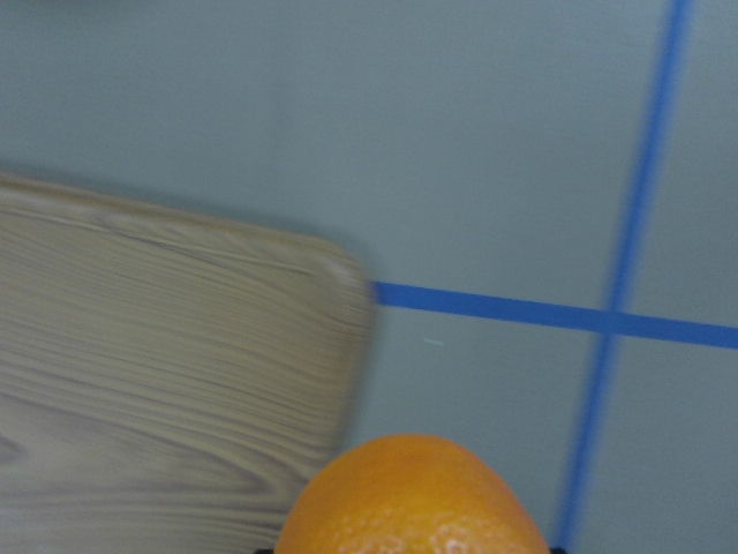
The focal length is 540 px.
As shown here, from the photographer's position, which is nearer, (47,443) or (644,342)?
(47,443)

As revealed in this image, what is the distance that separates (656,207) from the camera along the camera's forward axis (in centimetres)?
23.9

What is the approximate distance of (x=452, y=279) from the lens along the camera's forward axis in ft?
0.768

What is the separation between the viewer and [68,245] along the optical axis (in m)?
0.215

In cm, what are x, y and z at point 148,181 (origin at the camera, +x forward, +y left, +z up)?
(22.2, 9.2, 4.1)

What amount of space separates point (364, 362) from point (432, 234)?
6.3 cm

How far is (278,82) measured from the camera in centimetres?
22.4

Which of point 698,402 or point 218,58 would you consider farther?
point 698,402

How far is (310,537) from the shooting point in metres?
0.127

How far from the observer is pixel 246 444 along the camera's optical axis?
8.92 inches

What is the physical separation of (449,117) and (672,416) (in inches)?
6.66

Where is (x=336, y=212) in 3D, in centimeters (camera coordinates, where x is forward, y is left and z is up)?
(22.9, 1.4, 2.9)

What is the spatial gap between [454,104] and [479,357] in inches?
4.33

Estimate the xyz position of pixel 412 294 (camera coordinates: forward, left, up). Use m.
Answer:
(0.233, -0.019, -0.006)

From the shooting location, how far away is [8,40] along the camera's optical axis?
215 millimetres

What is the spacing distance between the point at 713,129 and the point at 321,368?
204mm

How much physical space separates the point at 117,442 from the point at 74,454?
0.059ft

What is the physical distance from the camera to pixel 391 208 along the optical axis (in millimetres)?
231

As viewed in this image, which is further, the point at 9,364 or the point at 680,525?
the point at 680,525

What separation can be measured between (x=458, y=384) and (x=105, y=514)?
0.159 m

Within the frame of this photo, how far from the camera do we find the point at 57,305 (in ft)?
0.709
